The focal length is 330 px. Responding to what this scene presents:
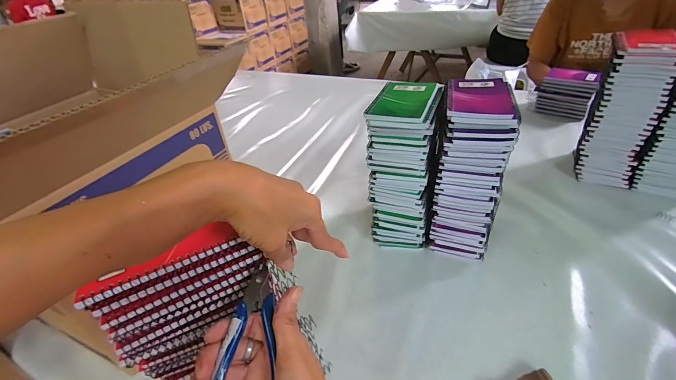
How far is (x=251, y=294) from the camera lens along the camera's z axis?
283 mm

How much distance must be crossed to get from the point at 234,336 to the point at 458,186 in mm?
379

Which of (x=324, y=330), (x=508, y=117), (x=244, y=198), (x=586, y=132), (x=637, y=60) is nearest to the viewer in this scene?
(x=244, y=198)

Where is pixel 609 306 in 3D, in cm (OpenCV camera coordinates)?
(41.2, 17.8, 49.4)

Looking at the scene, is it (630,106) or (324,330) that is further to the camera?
(630,106)

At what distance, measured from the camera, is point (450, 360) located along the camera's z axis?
0.46 metres

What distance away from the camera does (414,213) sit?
56.1cm

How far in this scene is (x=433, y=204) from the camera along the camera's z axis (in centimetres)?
55.0

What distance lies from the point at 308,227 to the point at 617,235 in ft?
2.12

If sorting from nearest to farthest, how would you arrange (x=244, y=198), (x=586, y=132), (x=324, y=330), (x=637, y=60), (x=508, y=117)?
(x=244, y=198), (x=508, y=117), (x=324, y=330), (x=637, y=60), (x=586, y=132)

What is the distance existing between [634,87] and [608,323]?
0.42 meters

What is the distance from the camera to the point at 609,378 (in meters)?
0.41

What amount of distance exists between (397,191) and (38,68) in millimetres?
606

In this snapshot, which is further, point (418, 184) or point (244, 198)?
point (418, 184)

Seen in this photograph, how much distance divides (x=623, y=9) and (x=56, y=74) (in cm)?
155.6

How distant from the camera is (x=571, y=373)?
0.42 metres

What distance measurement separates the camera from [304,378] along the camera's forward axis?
238 mm

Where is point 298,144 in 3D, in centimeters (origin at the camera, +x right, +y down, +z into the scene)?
(-11.8, -13.8, 99.8)

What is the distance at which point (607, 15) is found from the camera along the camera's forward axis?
1081 mm

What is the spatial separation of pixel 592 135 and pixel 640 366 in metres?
0.44

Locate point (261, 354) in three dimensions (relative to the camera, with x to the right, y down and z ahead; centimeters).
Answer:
(-6.4, 13.8, 28.1)

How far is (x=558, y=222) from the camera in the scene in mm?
642

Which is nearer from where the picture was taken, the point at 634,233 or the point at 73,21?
the point at 73,21
